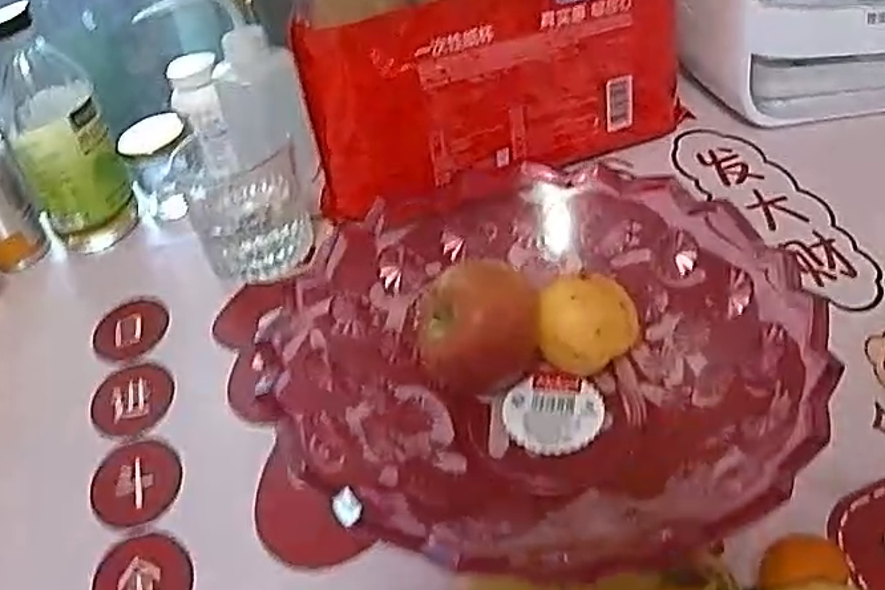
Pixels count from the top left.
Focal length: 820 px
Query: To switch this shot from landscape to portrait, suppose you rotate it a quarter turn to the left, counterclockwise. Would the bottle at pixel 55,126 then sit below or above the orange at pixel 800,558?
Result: below
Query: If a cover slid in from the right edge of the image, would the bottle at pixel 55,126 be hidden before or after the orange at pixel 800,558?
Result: after
